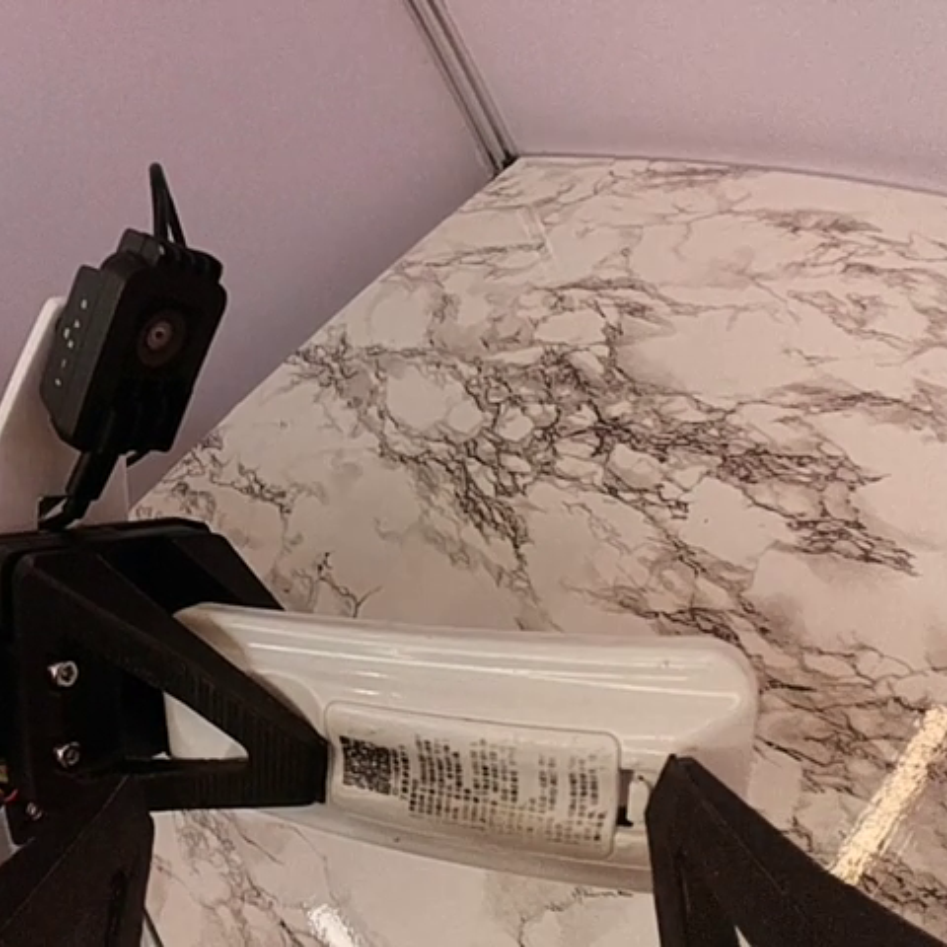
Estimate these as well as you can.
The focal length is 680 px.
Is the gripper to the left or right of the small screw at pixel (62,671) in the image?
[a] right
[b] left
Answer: a
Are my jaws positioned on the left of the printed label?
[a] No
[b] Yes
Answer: b
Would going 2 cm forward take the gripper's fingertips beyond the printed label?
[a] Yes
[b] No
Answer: a
